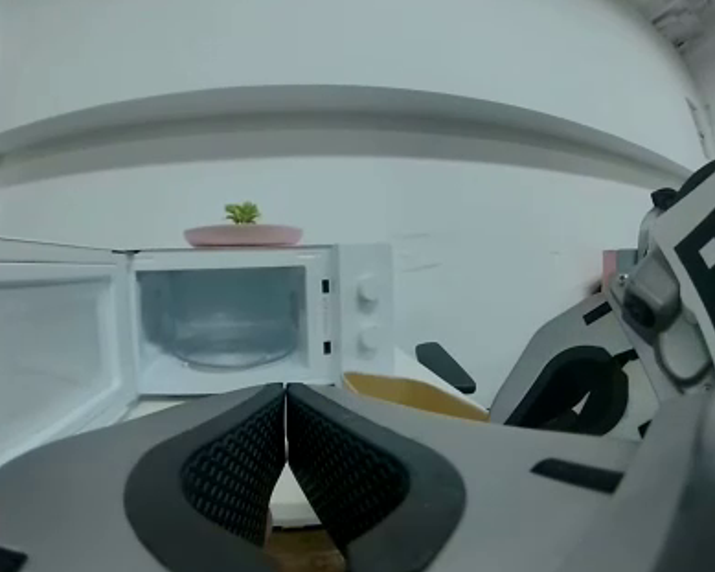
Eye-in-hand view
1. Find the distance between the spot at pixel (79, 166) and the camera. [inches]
23.3
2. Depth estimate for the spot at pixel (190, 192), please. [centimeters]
72.5
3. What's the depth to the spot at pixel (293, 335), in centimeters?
59.6
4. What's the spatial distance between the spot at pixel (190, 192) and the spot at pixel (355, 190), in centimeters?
53.7
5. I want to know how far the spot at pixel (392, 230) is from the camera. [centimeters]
91.6
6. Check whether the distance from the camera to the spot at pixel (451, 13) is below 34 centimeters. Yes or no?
No
